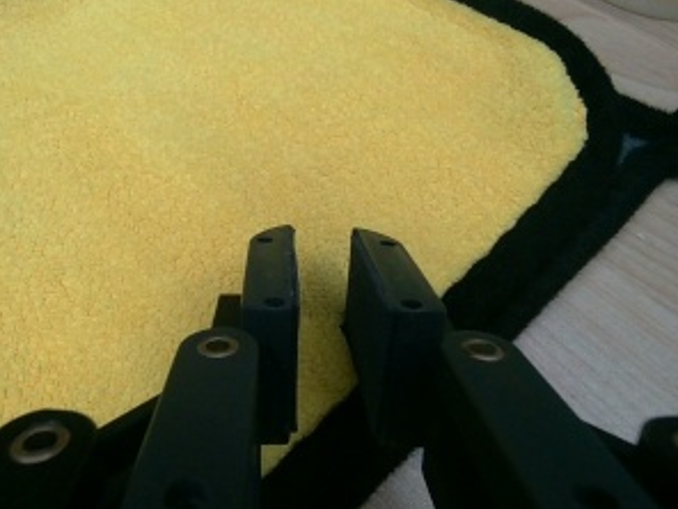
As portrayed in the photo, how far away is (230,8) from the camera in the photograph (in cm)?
16.5

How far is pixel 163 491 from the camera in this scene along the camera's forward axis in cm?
4.5

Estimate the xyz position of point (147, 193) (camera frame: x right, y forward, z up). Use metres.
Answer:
(-0.048, 0.121, 0.015)

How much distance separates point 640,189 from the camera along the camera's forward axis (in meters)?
0.140

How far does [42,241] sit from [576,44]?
0.164m

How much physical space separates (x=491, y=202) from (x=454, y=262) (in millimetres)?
21

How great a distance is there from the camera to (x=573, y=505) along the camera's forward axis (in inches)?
1.88

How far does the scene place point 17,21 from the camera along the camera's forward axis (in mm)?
158

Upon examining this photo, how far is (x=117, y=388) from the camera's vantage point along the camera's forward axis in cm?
9.2

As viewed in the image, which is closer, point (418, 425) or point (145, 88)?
point (418, 425)

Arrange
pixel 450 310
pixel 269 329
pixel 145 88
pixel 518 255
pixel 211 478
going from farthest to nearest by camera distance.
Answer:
pixel 145 88 → pixel 518 255 → pixel 450 310 → pixel 269 329 → pixel 211 478

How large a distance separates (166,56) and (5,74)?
0.052m

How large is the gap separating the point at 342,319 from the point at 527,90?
0.090 metres

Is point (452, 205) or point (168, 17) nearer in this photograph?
point (452, 205)

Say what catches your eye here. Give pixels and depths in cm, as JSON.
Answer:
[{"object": "cloth", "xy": [81, 152], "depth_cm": 12.9}]

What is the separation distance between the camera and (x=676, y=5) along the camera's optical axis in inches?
6.79

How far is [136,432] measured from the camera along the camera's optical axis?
0.062 metres

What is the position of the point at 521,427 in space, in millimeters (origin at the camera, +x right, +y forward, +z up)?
(20, 58, -19)
